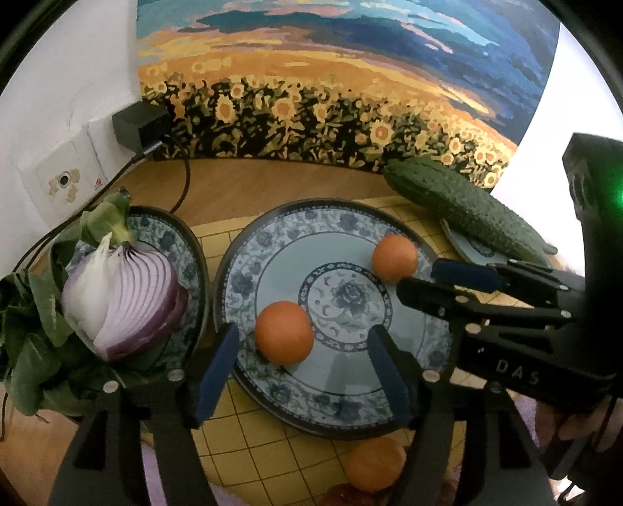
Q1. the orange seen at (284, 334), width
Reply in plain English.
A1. Around 29 mm across.

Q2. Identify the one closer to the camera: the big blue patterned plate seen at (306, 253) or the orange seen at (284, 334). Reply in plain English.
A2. It looks like the orange is nearer.

